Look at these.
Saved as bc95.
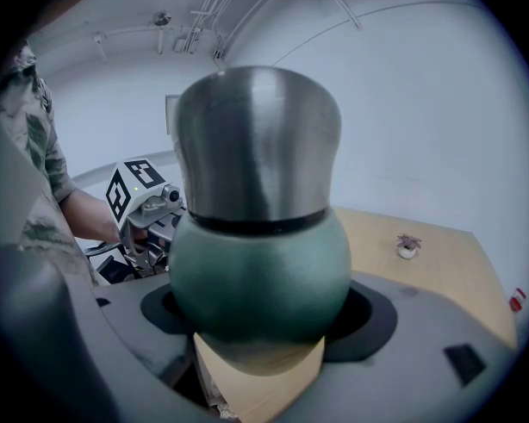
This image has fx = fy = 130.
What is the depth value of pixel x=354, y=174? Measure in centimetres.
78 centimetres
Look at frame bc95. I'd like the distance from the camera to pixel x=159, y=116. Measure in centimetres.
115 centimetres
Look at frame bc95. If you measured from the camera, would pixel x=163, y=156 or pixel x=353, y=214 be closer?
pixel x=353, y=214
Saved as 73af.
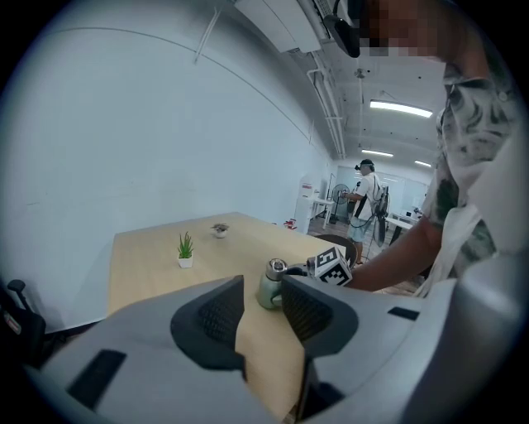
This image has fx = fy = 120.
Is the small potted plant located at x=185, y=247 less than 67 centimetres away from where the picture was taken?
yes
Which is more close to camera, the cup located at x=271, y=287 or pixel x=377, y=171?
the cup located at x=271, y=287
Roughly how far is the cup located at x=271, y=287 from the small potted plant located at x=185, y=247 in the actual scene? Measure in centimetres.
33 centimetres
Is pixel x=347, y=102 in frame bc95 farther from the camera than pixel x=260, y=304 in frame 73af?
yes
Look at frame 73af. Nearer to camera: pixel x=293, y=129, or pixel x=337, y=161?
pixel x=293, y=129
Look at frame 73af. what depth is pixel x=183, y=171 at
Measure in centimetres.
82 centimetres
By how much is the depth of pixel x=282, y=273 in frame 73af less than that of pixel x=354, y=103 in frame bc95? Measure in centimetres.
31 centimetres
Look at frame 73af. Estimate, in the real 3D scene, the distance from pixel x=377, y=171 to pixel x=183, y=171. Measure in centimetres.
694 centimetres
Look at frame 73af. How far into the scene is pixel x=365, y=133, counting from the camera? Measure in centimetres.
381 centimetres
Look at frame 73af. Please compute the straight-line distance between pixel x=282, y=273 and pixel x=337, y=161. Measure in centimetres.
658 centimetres
